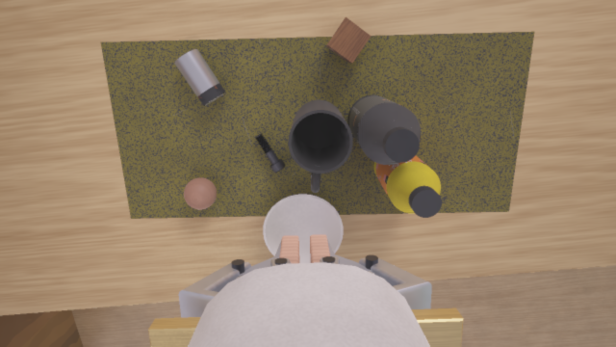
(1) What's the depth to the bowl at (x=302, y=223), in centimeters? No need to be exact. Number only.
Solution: 53
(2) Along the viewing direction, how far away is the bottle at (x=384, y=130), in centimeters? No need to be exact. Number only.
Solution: 34
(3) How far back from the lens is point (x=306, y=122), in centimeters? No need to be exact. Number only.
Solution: 49
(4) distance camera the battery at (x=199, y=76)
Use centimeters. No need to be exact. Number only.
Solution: 44
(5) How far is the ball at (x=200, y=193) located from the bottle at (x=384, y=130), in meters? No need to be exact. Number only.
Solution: 0.26
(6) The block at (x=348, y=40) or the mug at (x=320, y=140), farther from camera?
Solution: mug
